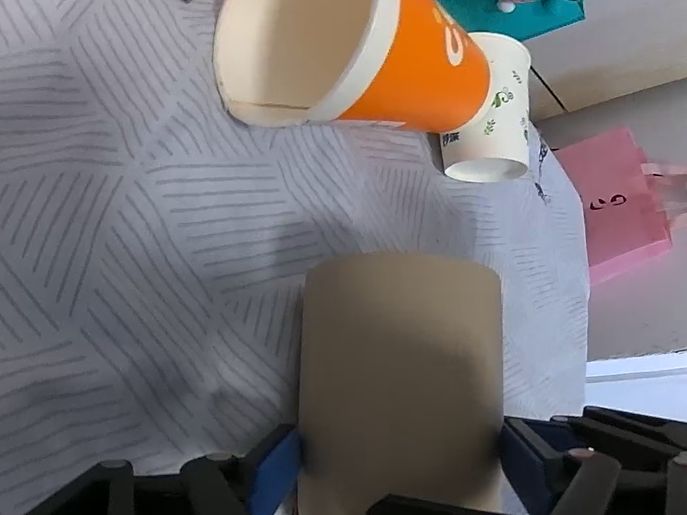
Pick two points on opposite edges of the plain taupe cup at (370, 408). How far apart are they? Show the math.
Actual size: about 6.6 cm
Edges: (299, 407), (502, 410)
Apparent size = sqrt((502 - 299)^2 + (410 - 407)^2) = 203 px
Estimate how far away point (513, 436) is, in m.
0.139
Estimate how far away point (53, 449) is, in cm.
11.2
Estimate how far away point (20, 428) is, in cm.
10.5
